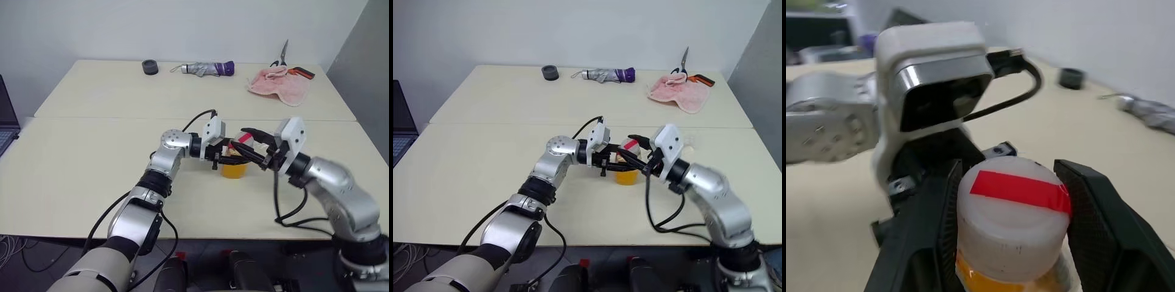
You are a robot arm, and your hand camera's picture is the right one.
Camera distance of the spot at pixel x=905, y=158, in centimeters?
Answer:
15 cm
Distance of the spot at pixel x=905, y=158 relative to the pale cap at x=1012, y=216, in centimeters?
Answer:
9 cm
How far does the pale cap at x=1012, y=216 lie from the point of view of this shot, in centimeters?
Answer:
8 cm
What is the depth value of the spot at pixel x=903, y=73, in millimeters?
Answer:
105 mm
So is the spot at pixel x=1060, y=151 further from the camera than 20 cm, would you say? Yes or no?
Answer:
yes
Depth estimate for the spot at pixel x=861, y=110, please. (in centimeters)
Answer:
18 cm
